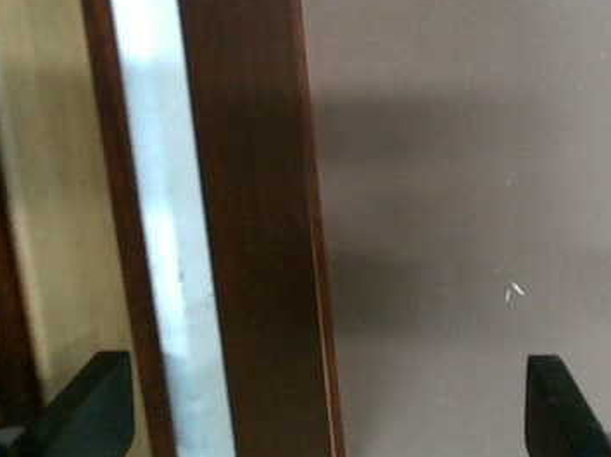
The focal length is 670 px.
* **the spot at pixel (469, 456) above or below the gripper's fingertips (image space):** below
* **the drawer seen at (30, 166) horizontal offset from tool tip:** left: 6.2 cm
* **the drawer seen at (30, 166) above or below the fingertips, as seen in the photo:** above
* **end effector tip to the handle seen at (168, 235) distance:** 5.9 cm
